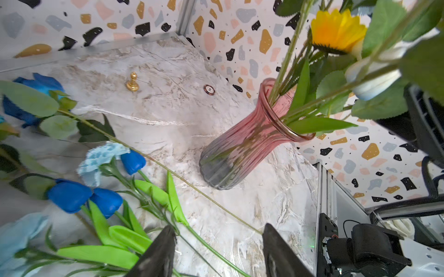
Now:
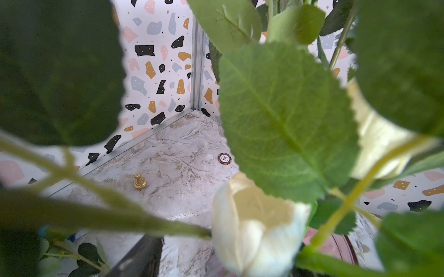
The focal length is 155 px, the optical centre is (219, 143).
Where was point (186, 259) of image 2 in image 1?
[179, 152]
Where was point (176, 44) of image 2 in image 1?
out of view
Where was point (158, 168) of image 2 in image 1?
[149, 79]
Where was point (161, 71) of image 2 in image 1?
out of view
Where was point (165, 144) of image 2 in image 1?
[153, 58]
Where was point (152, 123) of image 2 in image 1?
[136, 32]
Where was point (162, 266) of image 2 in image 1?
[160, 153]
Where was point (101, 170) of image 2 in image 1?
[84, 60]
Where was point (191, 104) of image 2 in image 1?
[177, 28]
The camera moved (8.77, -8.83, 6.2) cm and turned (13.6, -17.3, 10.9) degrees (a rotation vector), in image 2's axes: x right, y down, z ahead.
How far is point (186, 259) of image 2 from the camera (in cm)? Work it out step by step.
Match in image 1: (179, 152)
Lens distortion: small, but non-square pixels can throw off triangulation
Estimated depth: about 27.7 cm
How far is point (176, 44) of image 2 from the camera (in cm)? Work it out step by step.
Match in image 1: out of view, so can't triangulate
Estimated depth: about 45.2 cm
